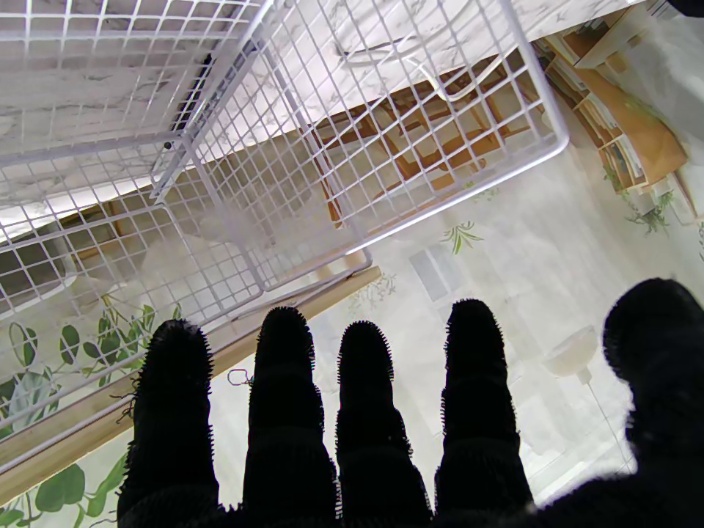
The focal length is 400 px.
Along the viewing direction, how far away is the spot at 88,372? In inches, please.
24.8 in
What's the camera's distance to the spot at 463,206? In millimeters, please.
778 mm
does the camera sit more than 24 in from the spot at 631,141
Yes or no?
yes
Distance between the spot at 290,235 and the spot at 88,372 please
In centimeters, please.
37.4 cm
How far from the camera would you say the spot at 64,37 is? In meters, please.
0.207 m
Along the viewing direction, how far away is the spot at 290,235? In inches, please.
28.2 in
